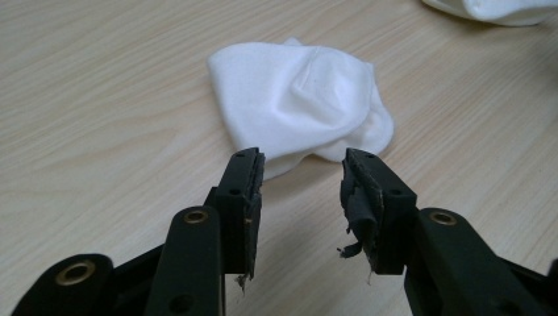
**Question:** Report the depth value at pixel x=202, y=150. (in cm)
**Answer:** 15.4cm

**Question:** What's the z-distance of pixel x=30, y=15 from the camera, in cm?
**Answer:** 21.1cm

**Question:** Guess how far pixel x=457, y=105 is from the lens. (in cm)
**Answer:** 17.5cm

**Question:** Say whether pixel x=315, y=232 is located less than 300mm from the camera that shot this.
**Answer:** Yep

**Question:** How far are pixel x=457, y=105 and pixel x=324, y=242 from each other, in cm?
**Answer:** 12.2cm

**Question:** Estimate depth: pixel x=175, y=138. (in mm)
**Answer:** 158mm

